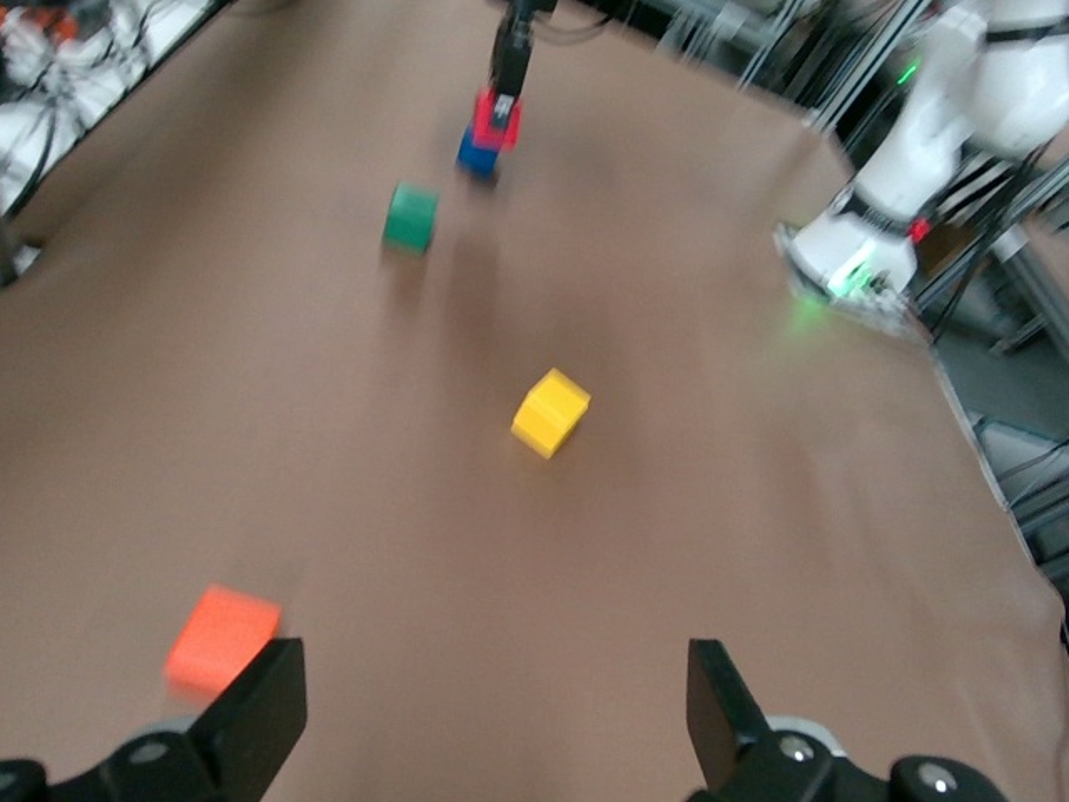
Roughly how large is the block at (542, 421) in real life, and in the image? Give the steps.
Real span ≈ 7.7 cm
Edges: (526, 444), (572, 382)
Span in the image = √((572 − 526)² + (444 − 382)²) = 77 px
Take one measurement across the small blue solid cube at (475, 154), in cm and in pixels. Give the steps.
Real span ≈ 5.6 cm
Edges: (461, 142), (492, 170)
Span in the image = √((492 − 461)² + (170 − 142)²) = 42 px
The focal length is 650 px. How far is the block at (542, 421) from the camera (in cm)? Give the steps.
Depth = focal length × real span ÷ span in the image = 650 × 7.7 ÷ 77 = 65.0 cm
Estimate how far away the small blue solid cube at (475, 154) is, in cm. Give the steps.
Depth = focal length × real span ÷ span in the image = 650 × 5.6 ÷ 42 = 86.7 cm
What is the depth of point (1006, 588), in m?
0.79
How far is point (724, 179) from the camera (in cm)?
125.7
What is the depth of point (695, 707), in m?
0.14
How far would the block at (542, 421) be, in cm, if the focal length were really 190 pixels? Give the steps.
Depth = focal length × real span ÷ span in the image = 190 × 7.7 ÷ 77 = 19.0 cm
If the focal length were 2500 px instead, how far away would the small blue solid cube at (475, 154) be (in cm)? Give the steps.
Depth = focal length × real span ÷ span in the image = 2500 × 5.6 ÷ 42 = 333.3 cm
